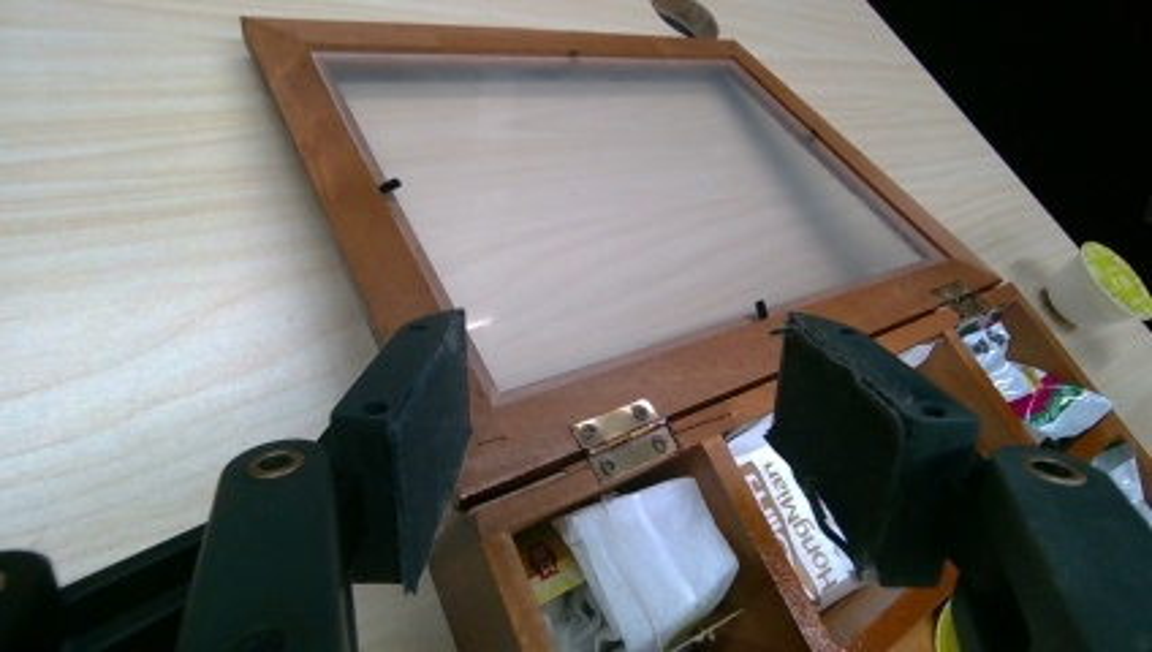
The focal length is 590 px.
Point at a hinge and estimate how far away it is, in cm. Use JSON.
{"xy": [626, 438], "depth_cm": 14.2}
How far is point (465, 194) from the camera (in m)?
0.226
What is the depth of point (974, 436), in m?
0.068
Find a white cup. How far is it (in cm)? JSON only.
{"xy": [1093, 292], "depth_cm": 34.3}
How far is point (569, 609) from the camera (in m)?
0.133
